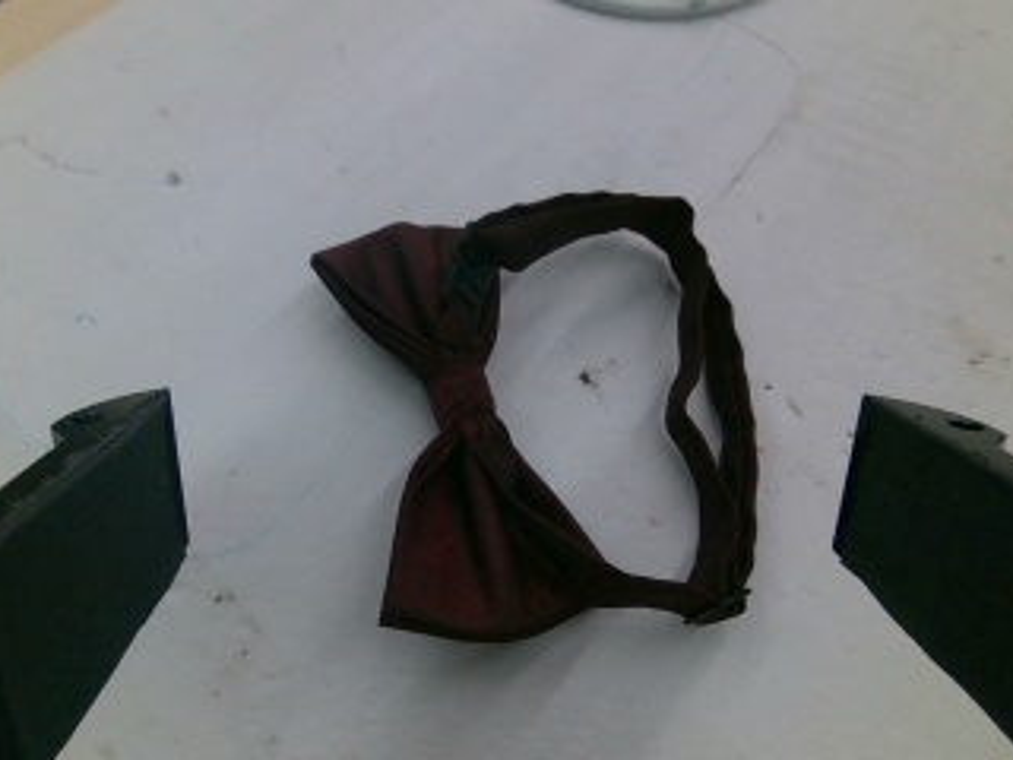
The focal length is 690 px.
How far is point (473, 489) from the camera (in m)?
0.17
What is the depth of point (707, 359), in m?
0.20
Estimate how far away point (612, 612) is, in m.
0.17
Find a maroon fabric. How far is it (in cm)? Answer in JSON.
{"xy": [498, 565], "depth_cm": 15.8}
